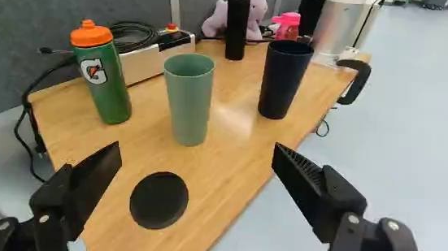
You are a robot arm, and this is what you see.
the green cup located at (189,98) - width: 7.3 cm
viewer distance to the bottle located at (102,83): 37.6 cm
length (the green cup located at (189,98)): 18.1 cm
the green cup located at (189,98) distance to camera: 31.8 cm
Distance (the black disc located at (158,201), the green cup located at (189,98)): 16.8 cm
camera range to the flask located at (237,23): 64.8 cm
